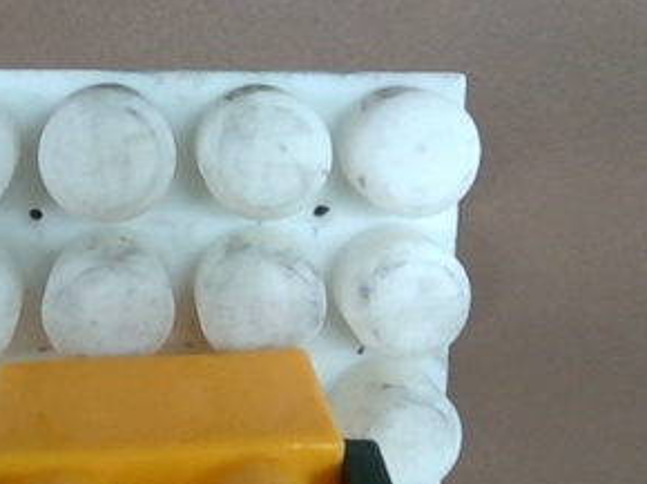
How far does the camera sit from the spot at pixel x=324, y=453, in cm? 14.0 centimeters
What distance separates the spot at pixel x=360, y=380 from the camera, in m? 0.198 meters
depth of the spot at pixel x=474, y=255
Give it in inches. 8.4 inches
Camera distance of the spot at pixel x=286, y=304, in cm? 18.5 centimeters
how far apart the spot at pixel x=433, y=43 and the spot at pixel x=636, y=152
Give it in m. 0.058 meters
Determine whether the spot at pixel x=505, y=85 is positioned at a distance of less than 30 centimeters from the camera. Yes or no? yes
